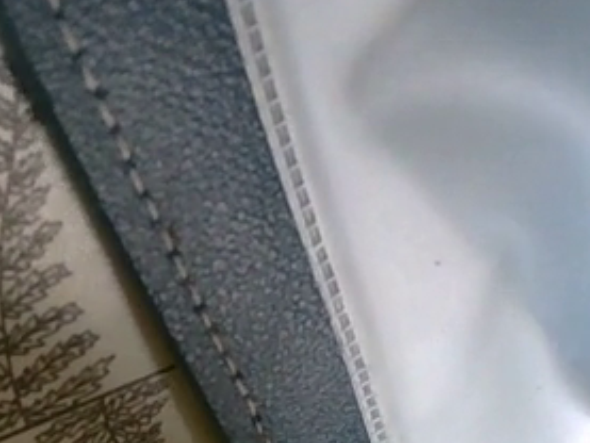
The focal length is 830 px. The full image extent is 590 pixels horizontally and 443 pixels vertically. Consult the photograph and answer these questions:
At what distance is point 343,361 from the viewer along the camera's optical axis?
0.083 metres

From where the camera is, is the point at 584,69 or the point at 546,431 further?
the point at 546,431

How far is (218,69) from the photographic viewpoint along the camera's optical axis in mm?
63

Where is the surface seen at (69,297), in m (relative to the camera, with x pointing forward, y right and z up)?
(0.063, -0.018, -0.006)

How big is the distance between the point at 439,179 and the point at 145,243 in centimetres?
3.1

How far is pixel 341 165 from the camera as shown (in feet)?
0.241

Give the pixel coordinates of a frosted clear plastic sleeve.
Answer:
(503, 109)

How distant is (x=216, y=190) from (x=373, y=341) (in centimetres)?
2.7

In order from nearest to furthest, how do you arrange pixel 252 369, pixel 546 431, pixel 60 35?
pixel 60 35, pixel 252 369, pixel 546 431

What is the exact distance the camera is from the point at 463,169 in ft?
0.271

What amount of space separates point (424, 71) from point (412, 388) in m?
0.036

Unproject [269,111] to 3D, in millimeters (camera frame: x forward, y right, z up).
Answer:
(67, -2, 9)

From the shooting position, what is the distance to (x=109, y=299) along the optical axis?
2.59 inches

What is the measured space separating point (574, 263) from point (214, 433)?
4.6 cm

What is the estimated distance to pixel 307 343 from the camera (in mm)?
79

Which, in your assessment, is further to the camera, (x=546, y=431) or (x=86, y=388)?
(x=546, y=431)

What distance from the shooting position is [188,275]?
68 mm

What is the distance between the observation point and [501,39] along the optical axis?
7.8 centimetres
